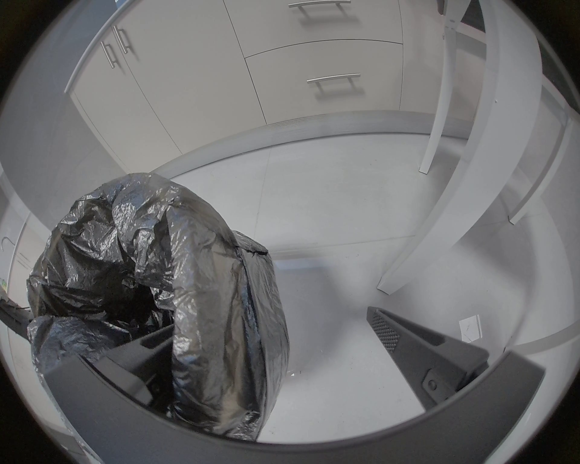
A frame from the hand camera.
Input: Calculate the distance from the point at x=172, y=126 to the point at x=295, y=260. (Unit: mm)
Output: 639 mm
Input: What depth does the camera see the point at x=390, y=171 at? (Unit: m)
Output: 0.376 m
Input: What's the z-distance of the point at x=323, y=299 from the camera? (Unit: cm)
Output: 25.0 cm
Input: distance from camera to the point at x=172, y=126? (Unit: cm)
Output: 42.1 cm
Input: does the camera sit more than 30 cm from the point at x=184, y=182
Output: Yes
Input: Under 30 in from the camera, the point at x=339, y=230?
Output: Yes
